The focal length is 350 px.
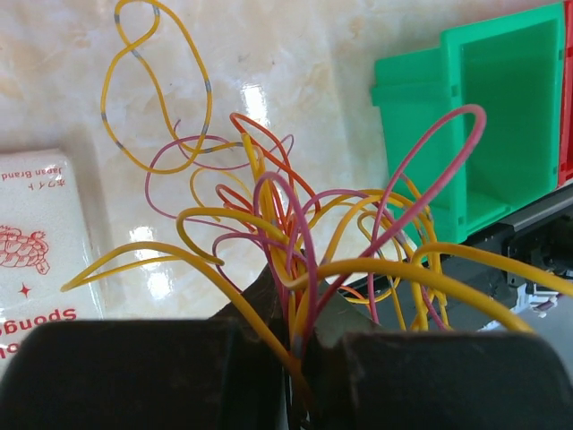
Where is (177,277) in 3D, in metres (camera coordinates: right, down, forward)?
(-0.079, 0.043, 0.244)

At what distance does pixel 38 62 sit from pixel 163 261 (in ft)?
0.43

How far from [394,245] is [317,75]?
0.17 m

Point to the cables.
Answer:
(295, 242)

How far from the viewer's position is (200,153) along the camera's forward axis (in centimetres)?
23.2

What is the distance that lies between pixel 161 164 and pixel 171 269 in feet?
0.24

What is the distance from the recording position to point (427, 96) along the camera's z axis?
233 millimetres

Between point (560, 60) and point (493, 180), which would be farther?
point (493, 180)

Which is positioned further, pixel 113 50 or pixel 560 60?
pixel 560 60

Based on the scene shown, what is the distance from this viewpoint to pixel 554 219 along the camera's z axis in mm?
435

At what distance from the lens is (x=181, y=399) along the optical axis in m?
0.03

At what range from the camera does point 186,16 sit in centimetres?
20.9

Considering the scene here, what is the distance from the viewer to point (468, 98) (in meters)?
0.33

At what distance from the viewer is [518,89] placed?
28.3 centimetres

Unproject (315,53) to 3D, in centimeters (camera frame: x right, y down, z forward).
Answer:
(1.8, -11.7, 25.1)

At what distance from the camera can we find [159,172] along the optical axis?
0.22 metres

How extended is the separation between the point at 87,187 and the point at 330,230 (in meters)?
0.18

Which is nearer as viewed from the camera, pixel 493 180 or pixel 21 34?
pixel 21 34
